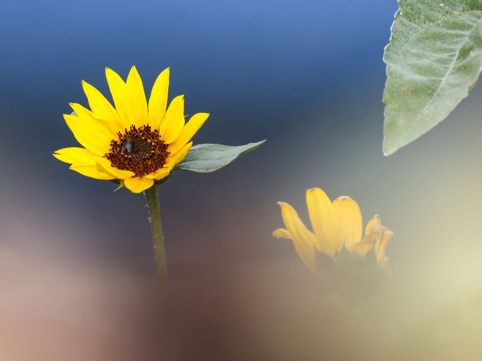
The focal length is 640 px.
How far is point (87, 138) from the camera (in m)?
0.313
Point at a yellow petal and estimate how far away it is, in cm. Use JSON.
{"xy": [299, 235], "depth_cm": 29.9}
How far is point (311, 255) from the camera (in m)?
0.303
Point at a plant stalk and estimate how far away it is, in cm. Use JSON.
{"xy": [158, 238], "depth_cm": 30.8}
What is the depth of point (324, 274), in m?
0.301
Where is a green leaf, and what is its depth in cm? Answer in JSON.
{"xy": [213, 156], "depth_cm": 30.2}
